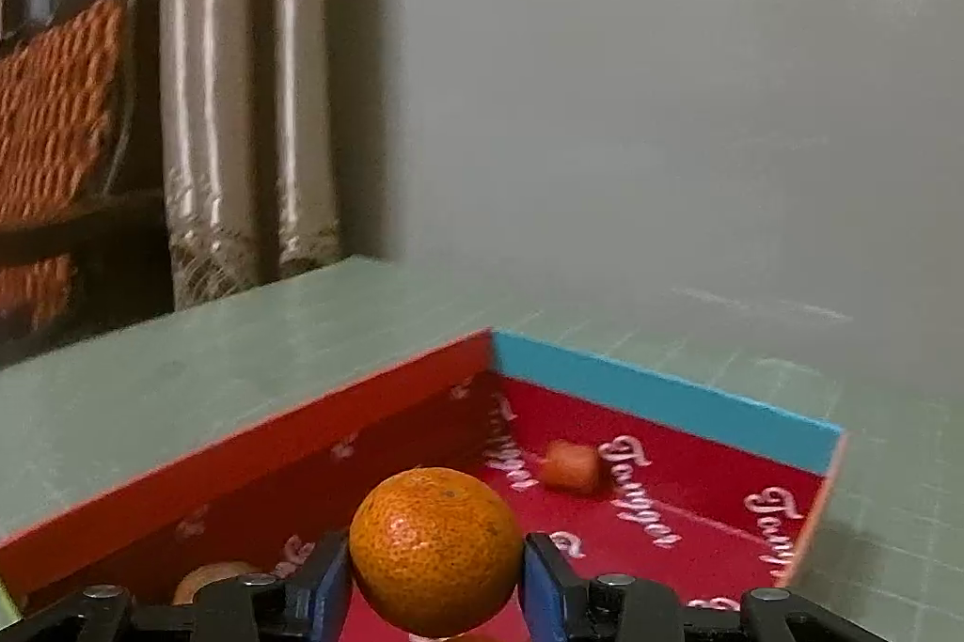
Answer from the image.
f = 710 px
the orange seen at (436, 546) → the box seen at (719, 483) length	192 millimetres
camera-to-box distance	264 millimetres
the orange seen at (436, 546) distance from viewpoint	109 millimetres
